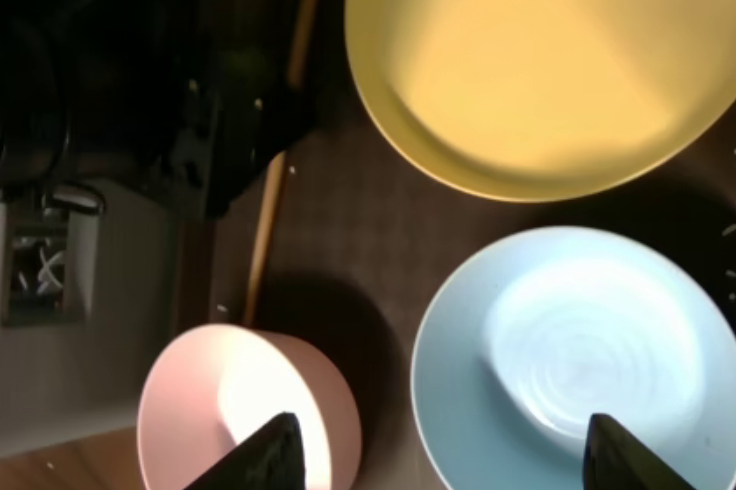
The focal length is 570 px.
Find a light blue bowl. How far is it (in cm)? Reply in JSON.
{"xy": [572, 329], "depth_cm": 24.2}
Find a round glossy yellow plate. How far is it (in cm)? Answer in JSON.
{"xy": [552, 56], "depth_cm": 24.7}
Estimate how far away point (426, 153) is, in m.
0.261
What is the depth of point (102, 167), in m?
0.199
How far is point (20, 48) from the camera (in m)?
0.164
